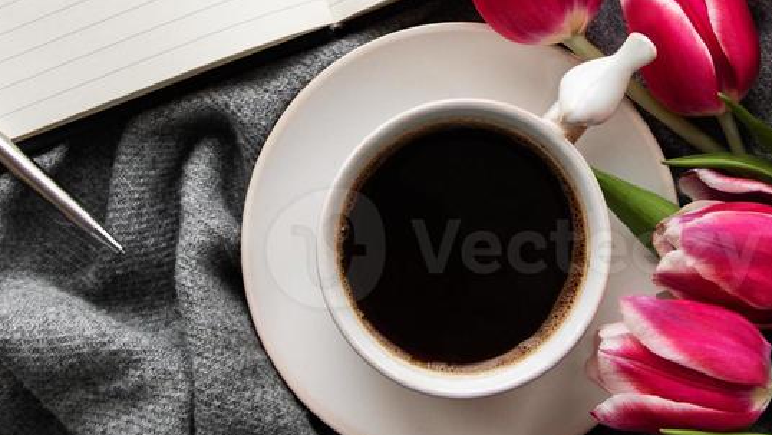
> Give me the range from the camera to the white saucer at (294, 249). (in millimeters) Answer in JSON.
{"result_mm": 601}
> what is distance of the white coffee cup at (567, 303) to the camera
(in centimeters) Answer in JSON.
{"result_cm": 57.8}
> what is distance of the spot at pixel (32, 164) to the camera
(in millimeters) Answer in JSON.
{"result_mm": 609}
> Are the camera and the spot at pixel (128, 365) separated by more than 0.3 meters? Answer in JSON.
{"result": true}
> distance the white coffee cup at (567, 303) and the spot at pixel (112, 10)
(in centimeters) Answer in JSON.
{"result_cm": 17.7}
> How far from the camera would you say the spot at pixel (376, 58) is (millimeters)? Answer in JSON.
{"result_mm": 599}
